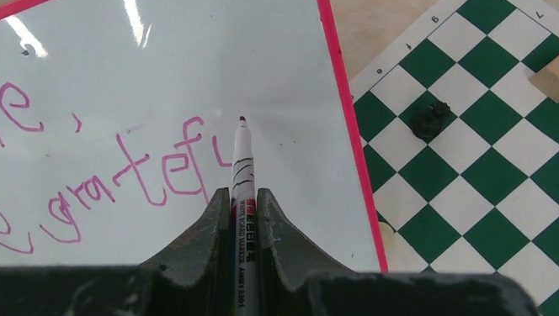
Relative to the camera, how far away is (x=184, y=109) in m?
0.210

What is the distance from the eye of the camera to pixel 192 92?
204 millimetres

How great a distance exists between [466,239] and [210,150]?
0.771ft

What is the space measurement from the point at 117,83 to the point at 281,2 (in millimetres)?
102

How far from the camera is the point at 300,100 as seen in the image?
20.8cm

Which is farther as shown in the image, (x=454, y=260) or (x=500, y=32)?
(x=500, y=32)

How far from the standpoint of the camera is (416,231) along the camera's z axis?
328 mm

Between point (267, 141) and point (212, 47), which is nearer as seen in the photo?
point (212, 47)

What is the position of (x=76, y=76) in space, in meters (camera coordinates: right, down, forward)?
(-0.115, -0.046, 0.196)

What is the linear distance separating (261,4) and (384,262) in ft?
0.698

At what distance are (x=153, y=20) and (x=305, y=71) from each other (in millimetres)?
83

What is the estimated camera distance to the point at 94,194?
0.803 feet

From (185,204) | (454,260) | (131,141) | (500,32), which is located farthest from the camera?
(500,32)

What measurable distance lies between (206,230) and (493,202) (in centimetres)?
30.4

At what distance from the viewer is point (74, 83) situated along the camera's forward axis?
19.8cm

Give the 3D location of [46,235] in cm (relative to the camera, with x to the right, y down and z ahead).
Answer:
(-17.6, 5.9, 26.4)

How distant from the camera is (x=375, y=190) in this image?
340mm

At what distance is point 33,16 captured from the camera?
0.175m

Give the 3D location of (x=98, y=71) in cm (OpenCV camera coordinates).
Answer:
(-10.1, -4.8, 19.5)

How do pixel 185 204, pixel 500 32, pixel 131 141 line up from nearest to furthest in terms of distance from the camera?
1. pixel 131 141
2. pixel 185 204
3. pixel 500 32

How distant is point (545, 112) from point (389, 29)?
155 millimetres

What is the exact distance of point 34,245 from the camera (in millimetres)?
270

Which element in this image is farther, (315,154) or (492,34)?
(492,34)
